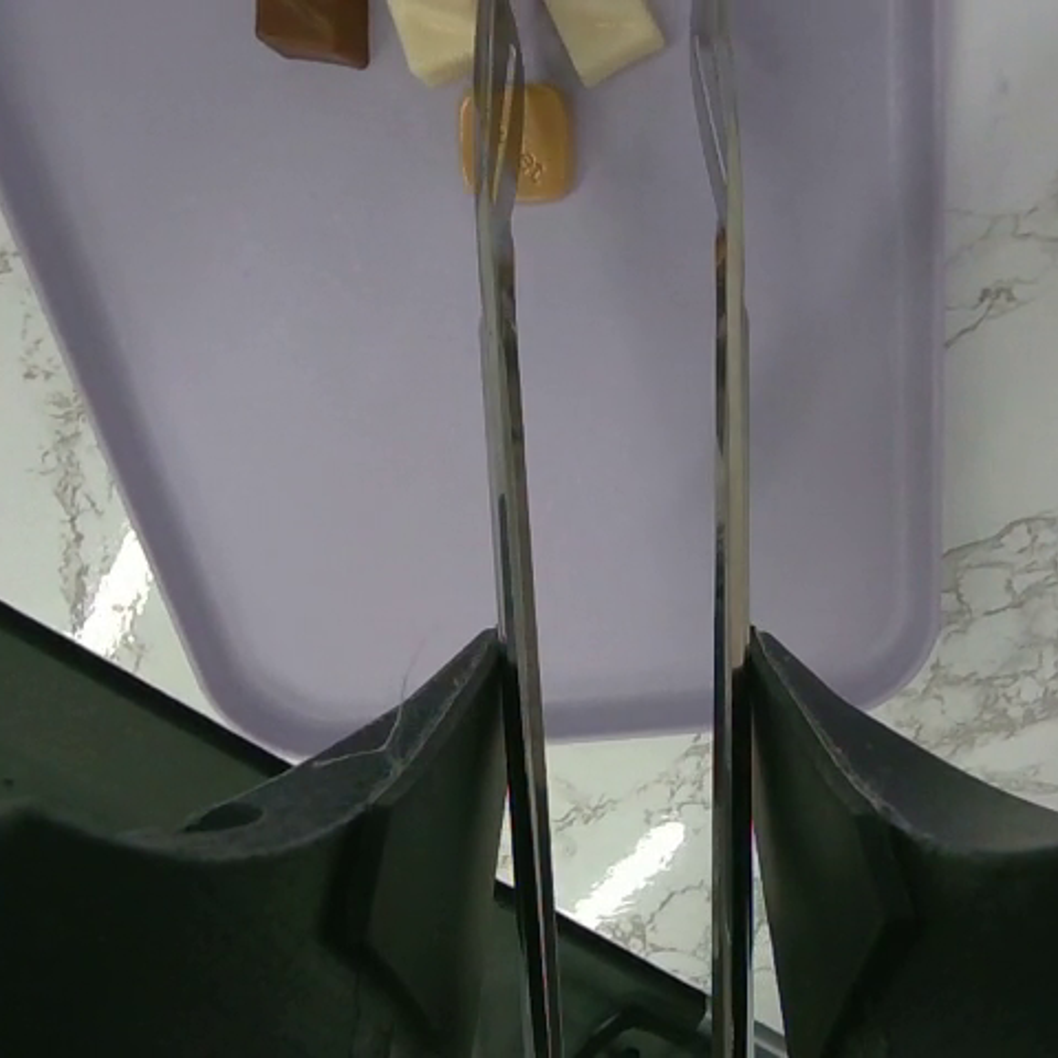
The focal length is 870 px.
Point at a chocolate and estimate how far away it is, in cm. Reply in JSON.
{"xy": [322, 31], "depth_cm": 18.4}
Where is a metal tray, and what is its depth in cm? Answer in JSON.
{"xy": [239, 219], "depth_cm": 21.4}
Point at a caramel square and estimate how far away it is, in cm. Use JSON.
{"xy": [547, 148], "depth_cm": 19.6}
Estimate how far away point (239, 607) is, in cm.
26.2
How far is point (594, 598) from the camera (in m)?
0.255
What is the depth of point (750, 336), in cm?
22.1
